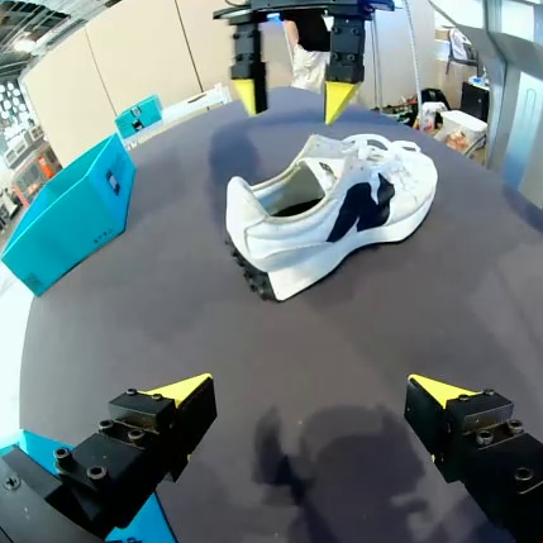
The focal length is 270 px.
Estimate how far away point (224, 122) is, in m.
0.69
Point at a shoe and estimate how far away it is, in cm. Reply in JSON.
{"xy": [355, 193], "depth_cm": 24.4}
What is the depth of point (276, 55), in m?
1.60
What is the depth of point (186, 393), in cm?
8.1
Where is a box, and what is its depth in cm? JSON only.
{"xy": [143, 114], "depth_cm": 115.8}
